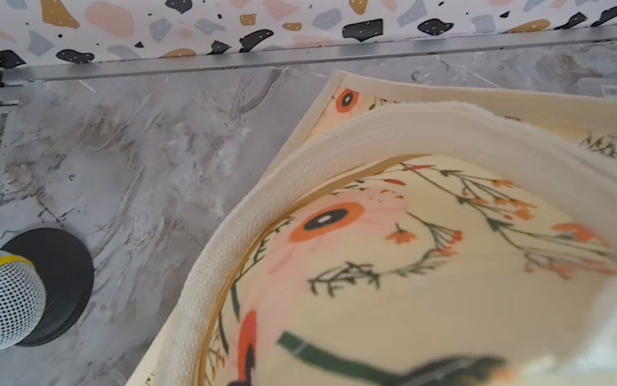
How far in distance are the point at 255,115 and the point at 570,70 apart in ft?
1.361

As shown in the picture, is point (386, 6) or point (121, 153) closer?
point (121, 153)

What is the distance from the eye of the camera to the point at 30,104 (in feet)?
1.659

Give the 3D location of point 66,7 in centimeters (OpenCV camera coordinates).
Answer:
(-29.1, -20.8, 47.1)

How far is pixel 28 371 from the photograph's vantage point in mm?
401

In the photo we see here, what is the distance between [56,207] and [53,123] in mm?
109

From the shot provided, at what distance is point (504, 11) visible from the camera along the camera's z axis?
1.941 ft

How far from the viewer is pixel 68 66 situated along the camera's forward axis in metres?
0.538

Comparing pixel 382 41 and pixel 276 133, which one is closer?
pixel 276 133

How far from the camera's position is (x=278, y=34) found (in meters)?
0.565

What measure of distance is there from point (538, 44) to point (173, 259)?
555 mm

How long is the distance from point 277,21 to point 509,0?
30.4 cm

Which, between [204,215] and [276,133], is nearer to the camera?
[204,215]

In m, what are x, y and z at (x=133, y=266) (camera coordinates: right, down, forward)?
(-0.189, 0.073, 0.447)

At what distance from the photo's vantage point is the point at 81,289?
0.424 m

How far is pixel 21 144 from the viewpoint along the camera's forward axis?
48.4cm

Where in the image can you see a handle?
(319,176)

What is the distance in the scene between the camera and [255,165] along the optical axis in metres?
0.501
